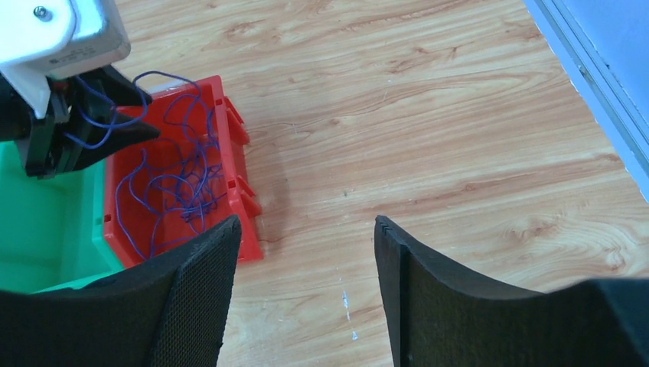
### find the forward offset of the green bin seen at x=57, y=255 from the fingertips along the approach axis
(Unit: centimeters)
8.6

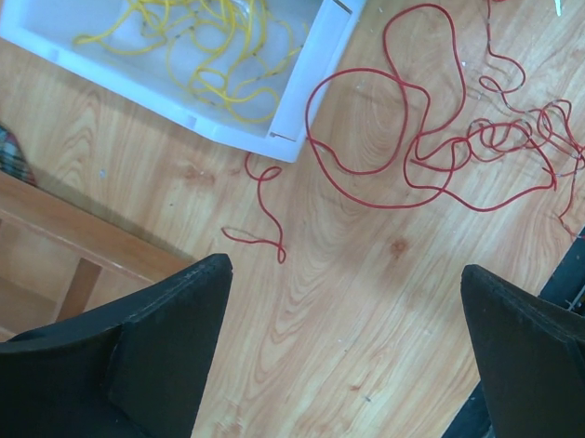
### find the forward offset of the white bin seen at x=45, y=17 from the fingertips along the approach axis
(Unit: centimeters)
16.4

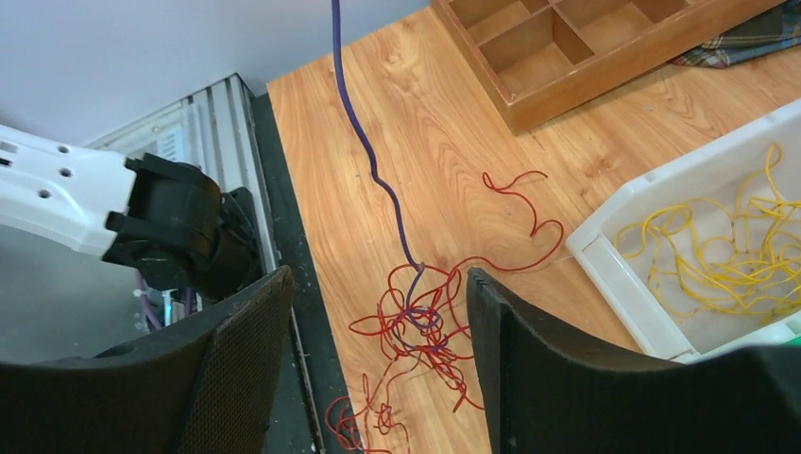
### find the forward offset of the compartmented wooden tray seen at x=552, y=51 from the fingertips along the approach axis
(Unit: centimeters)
33.8

